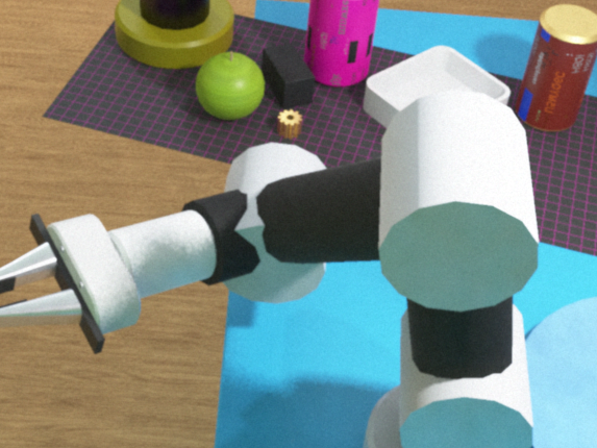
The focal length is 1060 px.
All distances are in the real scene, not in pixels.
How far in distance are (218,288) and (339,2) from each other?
0.826 meters

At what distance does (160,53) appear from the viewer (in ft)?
3.738

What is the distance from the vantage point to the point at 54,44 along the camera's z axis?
226.1cm

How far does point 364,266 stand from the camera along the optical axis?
0.973 meters

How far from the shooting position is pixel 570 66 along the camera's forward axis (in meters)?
1.067

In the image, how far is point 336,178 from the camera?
2.350 feet

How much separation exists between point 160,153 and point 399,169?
1.467 meters

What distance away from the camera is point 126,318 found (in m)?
0.763

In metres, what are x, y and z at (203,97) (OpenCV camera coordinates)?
(-0.096, -0.128, 1.073)

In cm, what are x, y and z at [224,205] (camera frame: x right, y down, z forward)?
(-5.7, -1.4, 82.2)

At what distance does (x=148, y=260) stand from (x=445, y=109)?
267 mm

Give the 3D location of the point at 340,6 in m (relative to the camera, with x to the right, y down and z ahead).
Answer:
(0.043, -0.222, 1.080)

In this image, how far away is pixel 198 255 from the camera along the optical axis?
803 millimetres

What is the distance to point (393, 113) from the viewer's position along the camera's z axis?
3.595 feet

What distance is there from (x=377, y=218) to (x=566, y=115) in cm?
52.9

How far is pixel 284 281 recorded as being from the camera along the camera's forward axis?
84.9 centimetres

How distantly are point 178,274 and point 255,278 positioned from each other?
7.6cm
